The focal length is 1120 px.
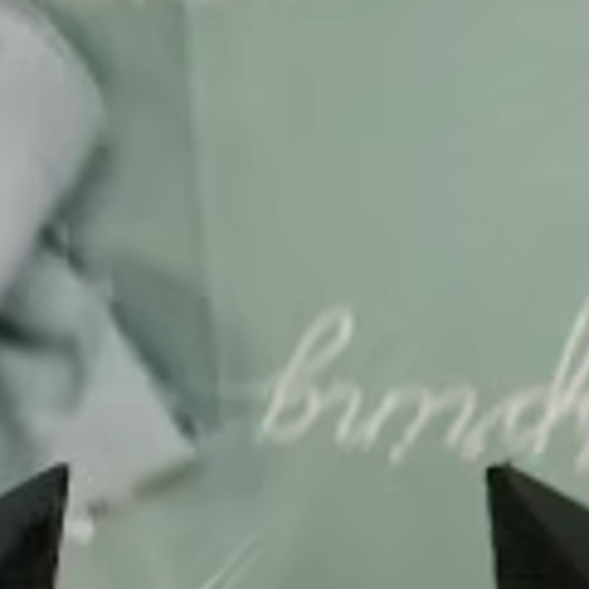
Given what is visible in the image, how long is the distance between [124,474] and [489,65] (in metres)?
0.162

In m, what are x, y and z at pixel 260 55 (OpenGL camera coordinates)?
(-0.009, 0.064, -0.297)

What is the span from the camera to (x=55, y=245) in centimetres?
33.1

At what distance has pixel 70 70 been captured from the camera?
0.312 m

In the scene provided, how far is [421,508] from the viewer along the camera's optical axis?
1.026ft

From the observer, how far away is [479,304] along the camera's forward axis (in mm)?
292

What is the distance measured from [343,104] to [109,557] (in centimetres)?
16.1

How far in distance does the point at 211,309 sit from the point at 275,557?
78 millimetres

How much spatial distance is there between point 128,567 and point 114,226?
0.109 meters

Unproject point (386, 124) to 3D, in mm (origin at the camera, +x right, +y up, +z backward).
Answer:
(24, 44, -289)

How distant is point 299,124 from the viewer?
297 mm

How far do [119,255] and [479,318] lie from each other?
0.105 meters

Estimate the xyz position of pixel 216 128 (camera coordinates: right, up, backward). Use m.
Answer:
(-0.021, 0.045, -0.304)

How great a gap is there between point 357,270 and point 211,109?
0.059 m

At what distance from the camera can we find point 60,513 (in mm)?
186

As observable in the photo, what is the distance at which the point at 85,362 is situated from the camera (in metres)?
0.333

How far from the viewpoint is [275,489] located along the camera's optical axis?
325 mm

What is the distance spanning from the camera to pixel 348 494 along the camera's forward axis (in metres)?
0.318
